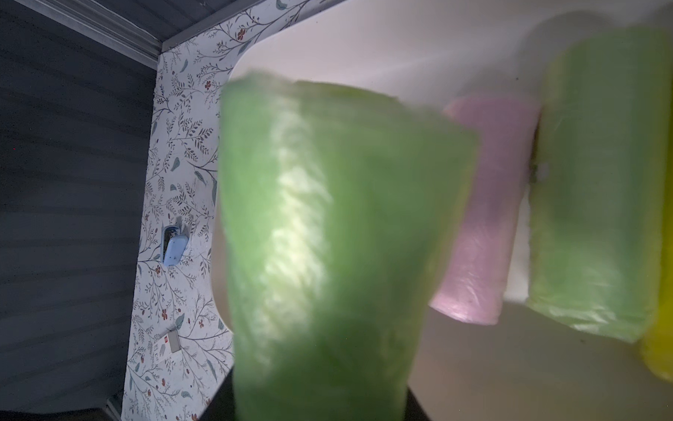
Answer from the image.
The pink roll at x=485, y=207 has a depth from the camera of 16.1 cm.
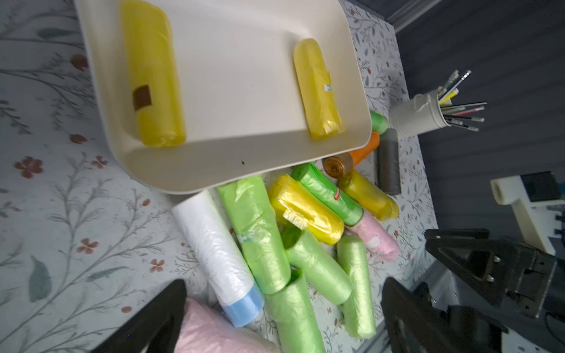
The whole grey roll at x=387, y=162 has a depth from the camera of 45.3 cm.
